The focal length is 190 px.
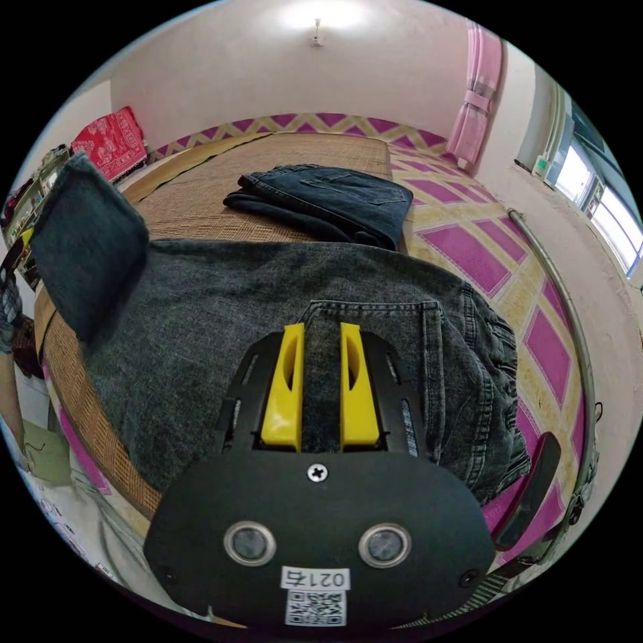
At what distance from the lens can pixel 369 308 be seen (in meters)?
0.199

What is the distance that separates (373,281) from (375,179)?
13.61 inches

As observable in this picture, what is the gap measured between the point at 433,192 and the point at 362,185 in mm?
344

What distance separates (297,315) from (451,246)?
0.349 meters

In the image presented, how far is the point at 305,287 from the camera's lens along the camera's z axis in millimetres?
219

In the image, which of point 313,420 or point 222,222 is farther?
point 222,222

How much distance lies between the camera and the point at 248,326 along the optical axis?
20.1 cm

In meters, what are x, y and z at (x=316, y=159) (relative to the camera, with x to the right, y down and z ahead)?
(-0.028, -0.652, 0.570)

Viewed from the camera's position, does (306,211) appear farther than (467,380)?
Yes

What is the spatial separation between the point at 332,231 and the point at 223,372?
240 millimetres

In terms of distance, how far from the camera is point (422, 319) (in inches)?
7.18

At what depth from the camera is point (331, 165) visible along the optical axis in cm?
52.9

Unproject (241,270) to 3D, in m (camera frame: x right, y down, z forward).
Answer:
(-0.113, -0.077, 0.239)

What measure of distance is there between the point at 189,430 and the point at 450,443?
24.6cm

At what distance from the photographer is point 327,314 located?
0.649ft

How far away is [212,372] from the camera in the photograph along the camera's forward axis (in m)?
0.174

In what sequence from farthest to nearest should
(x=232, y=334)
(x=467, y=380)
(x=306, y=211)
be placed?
1. (x=306, y=211)
2. (x=232, y=334)
3. (x=467, y=380)

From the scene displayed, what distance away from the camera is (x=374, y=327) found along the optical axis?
0.617ft

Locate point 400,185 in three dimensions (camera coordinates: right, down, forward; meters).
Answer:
(0.187, -0.342, 0.366)

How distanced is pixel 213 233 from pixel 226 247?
91 millimetres

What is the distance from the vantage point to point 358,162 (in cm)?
57.4

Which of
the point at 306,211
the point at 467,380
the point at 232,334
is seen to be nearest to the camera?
the point at 467,380
